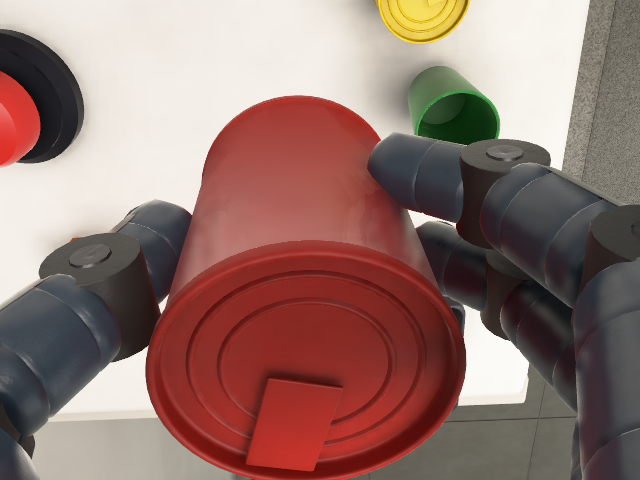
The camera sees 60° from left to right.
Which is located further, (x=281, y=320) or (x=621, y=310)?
(x=281, y=320)

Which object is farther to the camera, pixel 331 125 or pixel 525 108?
pixel 525 108

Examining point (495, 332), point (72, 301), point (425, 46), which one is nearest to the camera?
point (72, 301)

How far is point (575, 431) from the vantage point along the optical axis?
3.32 inches

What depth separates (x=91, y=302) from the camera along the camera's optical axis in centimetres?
9.5

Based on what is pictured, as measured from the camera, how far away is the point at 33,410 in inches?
3.33

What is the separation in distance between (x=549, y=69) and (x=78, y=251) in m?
0.395

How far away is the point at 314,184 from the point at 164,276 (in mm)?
36

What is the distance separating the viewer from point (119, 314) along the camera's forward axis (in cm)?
10.1

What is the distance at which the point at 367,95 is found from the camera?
42.2 centimetres

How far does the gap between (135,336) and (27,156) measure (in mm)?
382

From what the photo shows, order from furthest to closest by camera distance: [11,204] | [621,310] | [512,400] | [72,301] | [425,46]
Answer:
1. [512,400]
2. [11,204]
3. [425,46]
4. [72,301]
5. [621,310]

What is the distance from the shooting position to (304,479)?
110 mm

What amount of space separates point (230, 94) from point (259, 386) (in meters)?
0.354

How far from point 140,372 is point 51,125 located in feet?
0.910

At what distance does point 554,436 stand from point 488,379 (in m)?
1.655

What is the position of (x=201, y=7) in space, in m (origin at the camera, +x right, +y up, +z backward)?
(-0.084, 0.164, -0.391)

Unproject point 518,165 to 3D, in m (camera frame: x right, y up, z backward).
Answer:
(0.035, 0.013, -0.097)

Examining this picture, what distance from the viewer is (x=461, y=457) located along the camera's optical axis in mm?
2050

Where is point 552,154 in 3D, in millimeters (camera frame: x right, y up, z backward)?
(187, 69, -445)

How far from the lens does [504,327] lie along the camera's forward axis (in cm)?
11.0

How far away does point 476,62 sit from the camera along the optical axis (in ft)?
1.338
